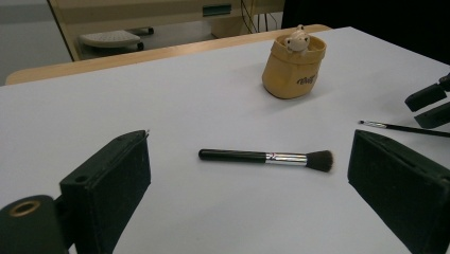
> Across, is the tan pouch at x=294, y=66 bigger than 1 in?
yes
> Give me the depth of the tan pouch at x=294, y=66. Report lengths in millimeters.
320 mm
